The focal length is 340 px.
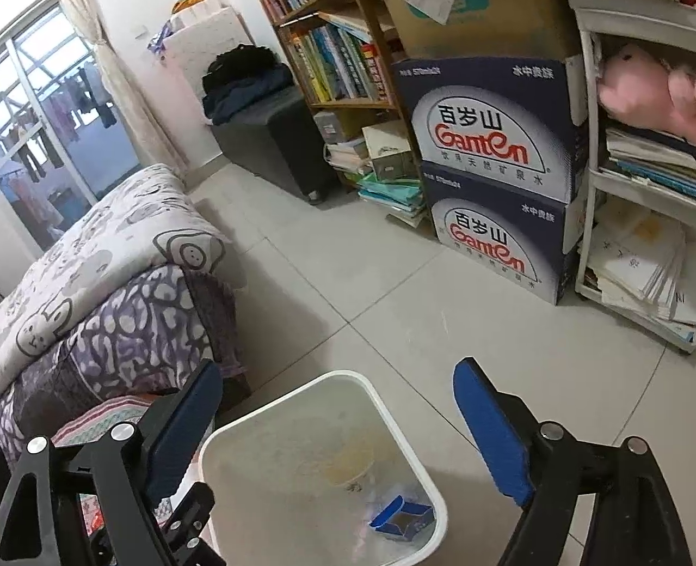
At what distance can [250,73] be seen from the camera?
58.75 inches

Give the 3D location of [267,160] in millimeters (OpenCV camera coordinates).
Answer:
(-333, -506, 1305)

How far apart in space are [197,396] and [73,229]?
5.705 feet

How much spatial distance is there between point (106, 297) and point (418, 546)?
0.687 m

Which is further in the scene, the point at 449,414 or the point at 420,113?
the point at 420,113

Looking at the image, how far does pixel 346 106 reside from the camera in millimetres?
845

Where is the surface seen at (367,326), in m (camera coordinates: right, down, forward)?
(0.043, 0.099, 0.762)

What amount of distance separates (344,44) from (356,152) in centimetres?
34.5

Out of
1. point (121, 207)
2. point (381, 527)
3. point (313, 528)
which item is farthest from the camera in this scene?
point (121, 207)

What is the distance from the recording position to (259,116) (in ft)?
3.634

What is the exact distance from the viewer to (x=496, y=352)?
0.597 meters

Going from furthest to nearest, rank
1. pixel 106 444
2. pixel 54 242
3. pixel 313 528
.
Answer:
pixel 54 242 > pixel 313 528 > pixel 106 444

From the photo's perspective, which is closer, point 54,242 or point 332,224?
point 332,224

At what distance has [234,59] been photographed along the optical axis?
1.463m

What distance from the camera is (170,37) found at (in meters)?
1.329

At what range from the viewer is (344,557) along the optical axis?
0.400 meters

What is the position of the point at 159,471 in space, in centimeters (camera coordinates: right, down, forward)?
(-4.9, 5.0, 6.8)

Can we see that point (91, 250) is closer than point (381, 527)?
No

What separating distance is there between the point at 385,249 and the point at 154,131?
6.443 ft

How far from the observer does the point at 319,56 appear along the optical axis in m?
0.829

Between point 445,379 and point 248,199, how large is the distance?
1.359 m

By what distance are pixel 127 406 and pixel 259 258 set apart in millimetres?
752

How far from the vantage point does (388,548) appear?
39.6 centimetres
